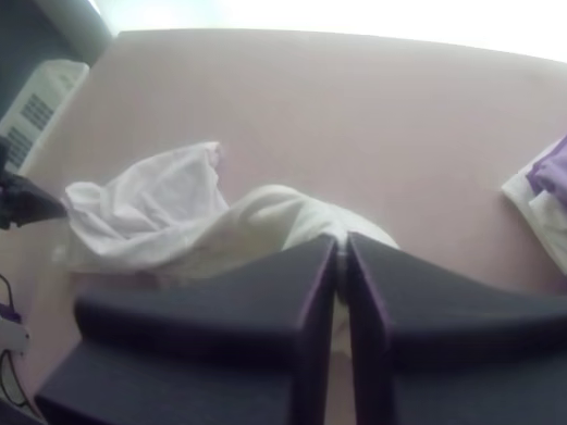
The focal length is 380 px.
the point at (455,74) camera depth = 0.406 meters
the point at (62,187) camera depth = 0.620 meters
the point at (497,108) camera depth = 0.366 meters
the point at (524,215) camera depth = 0.314 meters
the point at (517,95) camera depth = 0.361 meters
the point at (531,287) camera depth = 0.288 meters
